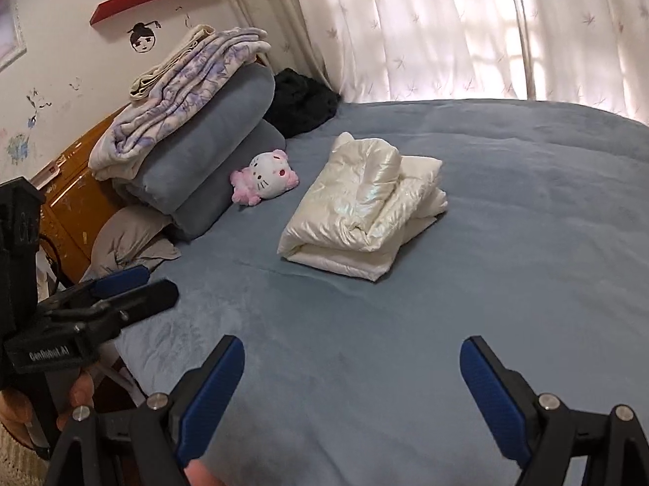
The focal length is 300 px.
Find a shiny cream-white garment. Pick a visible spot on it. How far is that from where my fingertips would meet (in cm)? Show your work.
Where the fingertips would meet: pixel (354, 339), depth ≈ 12.9 cm
Shiny cream-white garment: pixel (371, 199), depth ≈ 55.1 cm
Ahead = object depth - fingertip depth = 55.1 - 12.9 = 42.2 cm
Right of the fingertips ≈ 3.4 cm
Down from the fingertips ≈ -13.8 cm
Distance = √(ahead² + right² + down²) = √(42.2² + 3.4² + (-13.8)²) = 44.5 cm
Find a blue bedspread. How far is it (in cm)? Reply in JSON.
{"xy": [573, 248], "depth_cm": 44.7}
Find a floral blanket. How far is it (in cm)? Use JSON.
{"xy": [193, 79], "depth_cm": 67.7}
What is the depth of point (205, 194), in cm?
86.3
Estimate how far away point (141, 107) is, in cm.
60.6
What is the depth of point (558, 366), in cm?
33.3
